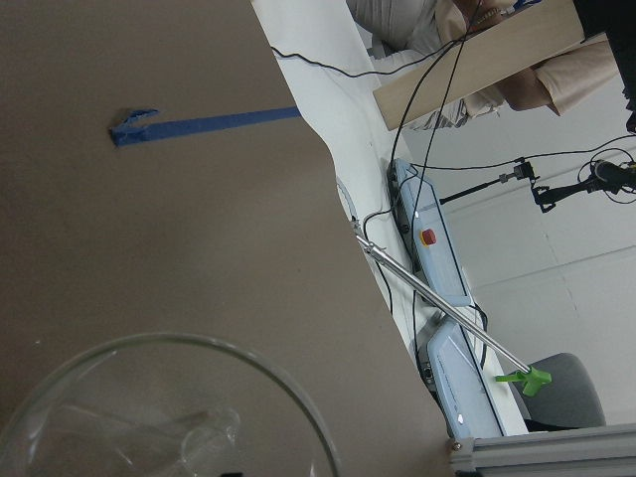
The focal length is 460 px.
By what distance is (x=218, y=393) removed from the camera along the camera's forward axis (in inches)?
9.66

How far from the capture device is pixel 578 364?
1.507m

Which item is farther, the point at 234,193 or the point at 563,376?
the point at 563,376

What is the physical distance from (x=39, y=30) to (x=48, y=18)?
1.1 cm

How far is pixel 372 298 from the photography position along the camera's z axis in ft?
1.396

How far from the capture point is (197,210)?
0.902 ft

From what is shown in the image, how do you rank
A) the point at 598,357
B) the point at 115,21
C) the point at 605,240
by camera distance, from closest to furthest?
the point at 115,21 → the point at 605,240 → the point at 598,357

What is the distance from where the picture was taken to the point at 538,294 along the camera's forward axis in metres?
2.017

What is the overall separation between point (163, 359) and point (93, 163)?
102 mm

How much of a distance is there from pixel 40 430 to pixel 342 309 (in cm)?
24.0

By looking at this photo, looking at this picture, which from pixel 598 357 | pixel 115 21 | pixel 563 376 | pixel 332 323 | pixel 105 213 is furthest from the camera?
pixel 598 357

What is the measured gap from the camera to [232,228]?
29.6cm

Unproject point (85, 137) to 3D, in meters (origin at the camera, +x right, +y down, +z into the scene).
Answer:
(-0.114, -0.051, 0.227)

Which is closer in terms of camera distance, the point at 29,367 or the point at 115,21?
the point at 29,367

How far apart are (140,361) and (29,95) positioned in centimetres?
13.2

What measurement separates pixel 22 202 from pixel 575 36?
34.84 inches

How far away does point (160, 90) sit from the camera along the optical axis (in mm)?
282

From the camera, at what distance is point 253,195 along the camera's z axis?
0.326m

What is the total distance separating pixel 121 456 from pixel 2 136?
0.472 feet

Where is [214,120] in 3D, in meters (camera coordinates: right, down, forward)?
(-0.071, -0.082, 0.316)

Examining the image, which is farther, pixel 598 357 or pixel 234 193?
pixel 598 357

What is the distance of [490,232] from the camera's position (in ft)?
6.662

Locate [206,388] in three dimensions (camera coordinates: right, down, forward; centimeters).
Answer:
(-5.8, 7.7, 24.0)
